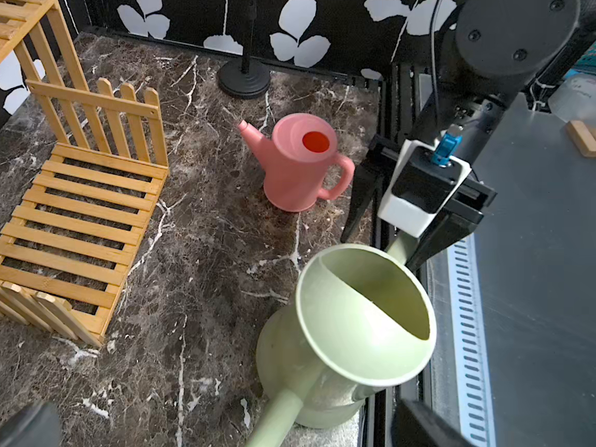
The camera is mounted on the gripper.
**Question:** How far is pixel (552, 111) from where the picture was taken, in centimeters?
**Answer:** Maybe 82.5 centimeters.

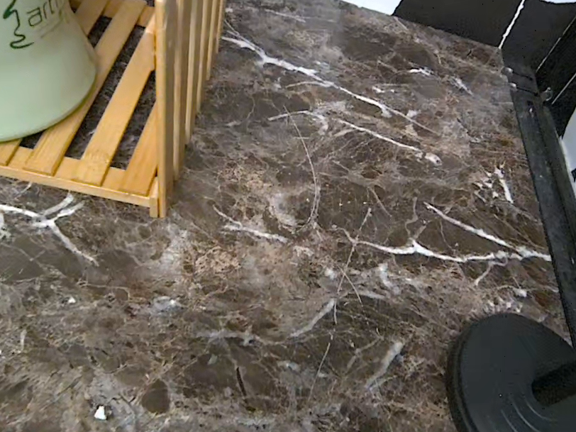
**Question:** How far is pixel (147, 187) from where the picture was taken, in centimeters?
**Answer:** Maybe 33.4 centimeters.

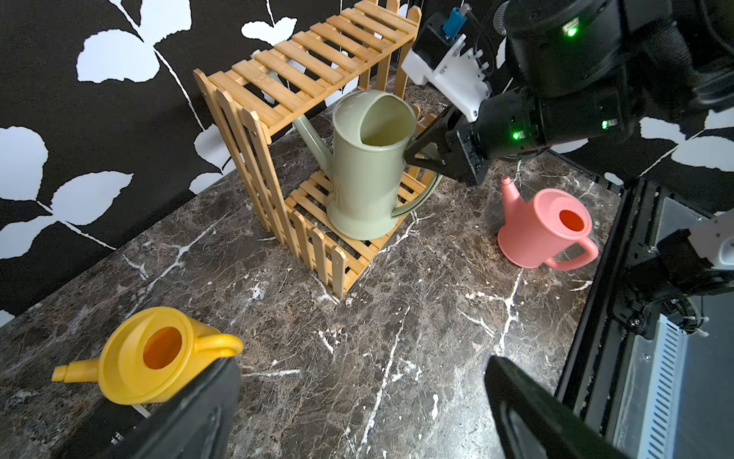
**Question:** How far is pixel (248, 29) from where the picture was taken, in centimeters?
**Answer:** Maybe 44.3 centimeters.

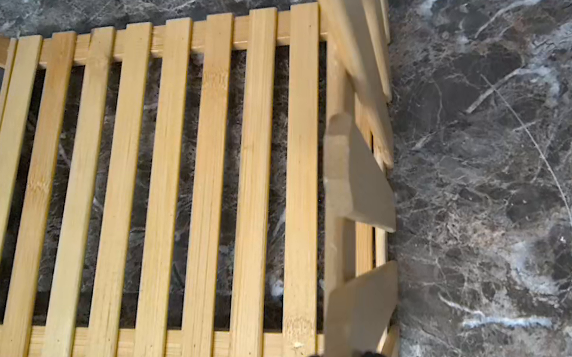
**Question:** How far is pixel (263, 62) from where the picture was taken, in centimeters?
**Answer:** Maybe 25.8 centimeters.

